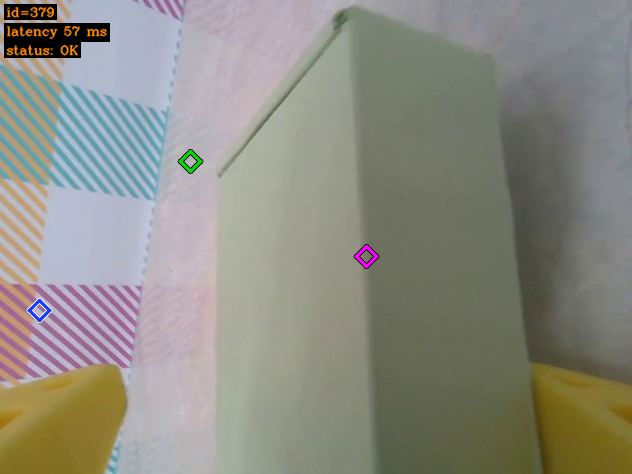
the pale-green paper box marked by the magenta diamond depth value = 7 cm
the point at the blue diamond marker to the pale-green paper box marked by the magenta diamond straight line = 38 cm
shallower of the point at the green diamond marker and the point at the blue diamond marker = the point at the green diamond marker
